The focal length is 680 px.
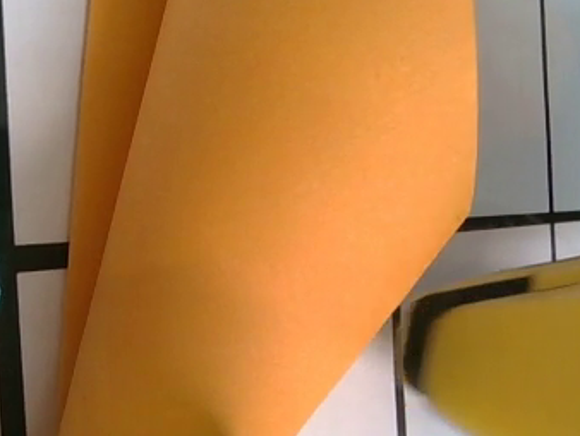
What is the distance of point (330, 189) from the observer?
0.085 meters

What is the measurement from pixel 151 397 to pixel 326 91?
0.046 metres

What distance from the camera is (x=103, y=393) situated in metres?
0.092

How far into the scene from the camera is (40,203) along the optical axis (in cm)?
9.7

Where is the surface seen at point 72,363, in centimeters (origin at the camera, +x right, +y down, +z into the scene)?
(-3.3, 2.2, 10.0)

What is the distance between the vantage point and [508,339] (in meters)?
0.094

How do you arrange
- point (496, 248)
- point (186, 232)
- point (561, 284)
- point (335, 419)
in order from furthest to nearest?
point (496, 248), point (335, 419), point (561, 284), point (186, 232)

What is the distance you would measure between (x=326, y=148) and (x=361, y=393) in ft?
0.287

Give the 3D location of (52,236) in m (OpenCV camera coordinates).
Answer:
(-0.035, 0.003, 0.098)

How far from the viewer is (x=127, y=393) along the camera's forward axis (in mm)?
91

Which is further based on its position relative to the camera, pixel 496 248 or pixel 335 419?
pixel 496 248

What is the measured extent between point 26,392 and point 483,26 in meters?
0.170

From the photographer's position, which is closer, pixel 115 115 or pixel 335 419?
pixel 115 115

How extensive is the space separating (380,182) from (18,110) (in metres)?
0.052

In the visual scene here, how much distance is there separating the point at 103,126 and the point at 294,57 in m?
0.039

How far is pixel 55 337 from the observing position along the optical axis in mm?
98

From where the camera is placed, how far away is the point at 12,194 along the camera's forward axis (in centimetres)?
9.4

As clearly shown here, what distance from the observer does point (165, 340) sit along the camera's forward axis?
90 millimetres

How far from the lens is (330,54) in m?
0.082

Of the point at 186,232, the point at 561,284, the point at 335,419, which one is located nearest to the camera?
the point at 186,232

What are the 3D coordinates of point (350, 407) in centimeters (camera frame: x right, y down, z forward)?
(1.3, 4.2, 15.2)

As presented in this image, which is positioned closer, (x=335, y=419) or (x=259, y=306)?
(x=259, y=306)
